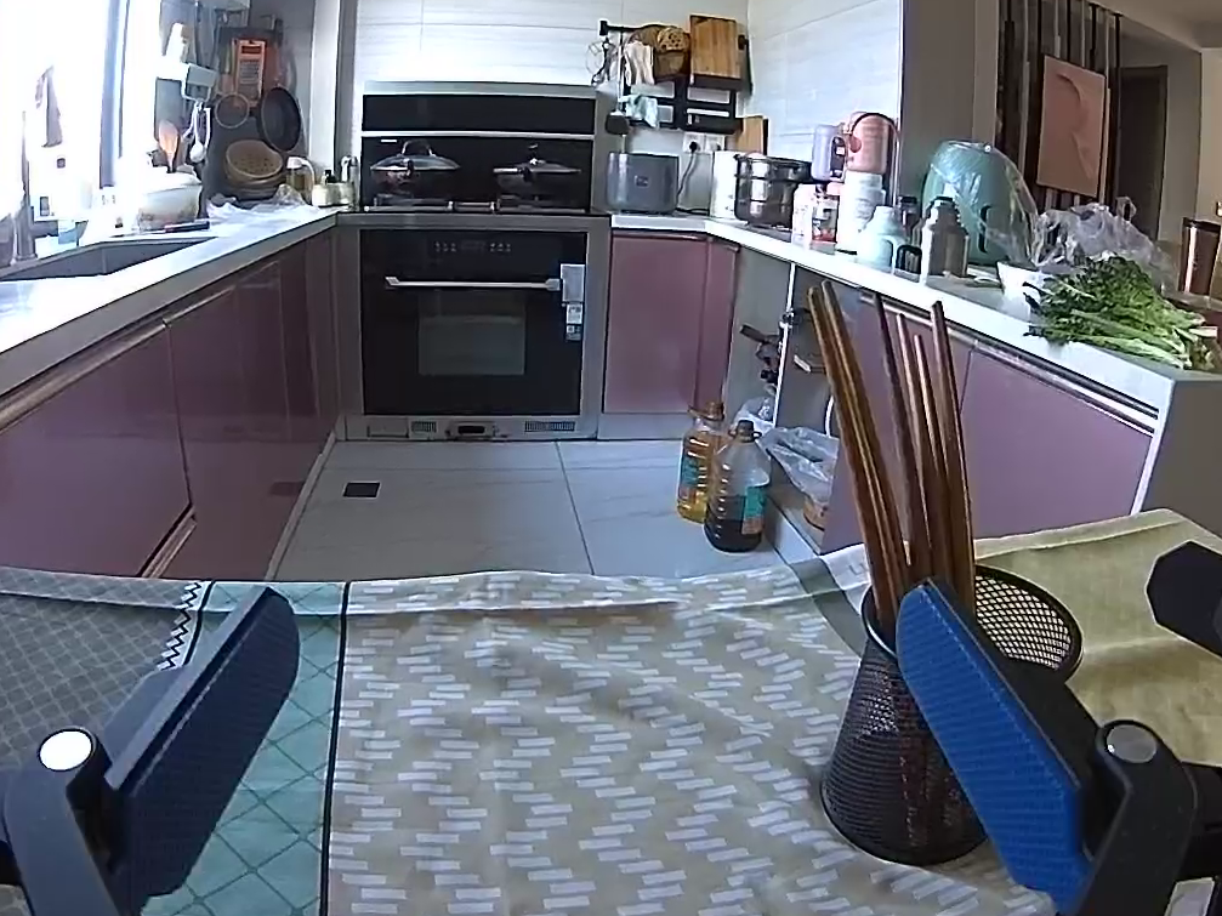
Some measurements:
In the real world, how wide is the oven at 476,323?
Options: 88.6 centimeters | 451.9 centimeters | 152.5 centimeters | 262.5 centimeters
88.6 centimeters
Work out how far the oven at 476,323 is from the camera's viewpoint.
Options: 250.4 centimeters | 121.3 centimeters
250.4 centimeters
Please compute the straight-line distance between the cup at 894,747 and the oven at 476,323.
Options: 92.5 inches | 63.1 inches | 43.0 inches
92.5 inches
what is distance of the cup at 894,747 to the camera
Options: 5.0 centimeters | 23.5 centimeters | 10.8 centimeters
23.5 centimeters
